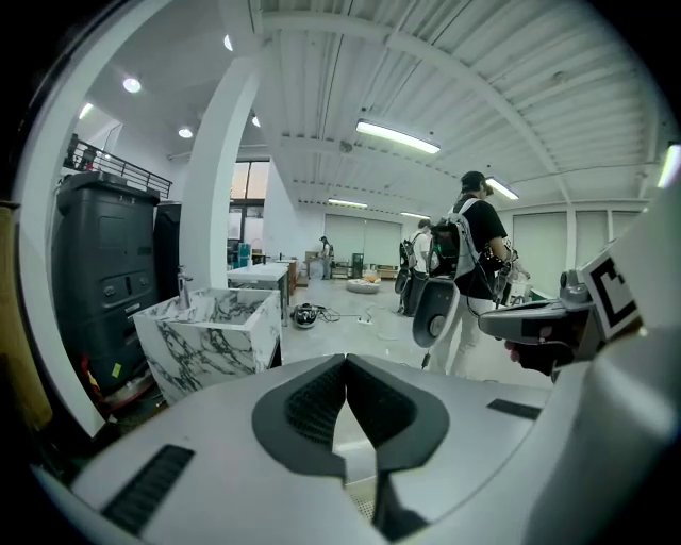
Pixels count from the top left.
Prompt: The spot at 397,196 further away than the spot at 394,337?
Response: yes

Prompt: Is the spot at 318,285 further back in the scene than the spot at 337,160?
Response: yes

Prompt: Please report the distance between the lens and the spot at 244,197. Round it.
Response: Looks like 5.3 metres.

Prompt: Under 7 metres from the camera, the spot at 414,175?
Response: yes

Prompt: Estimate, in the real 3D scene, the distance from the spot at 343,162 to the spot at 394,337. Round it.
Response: I'd say 3.4 metres.

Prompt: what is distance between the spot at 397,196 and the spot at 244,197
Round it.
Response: approx 5.5 metres

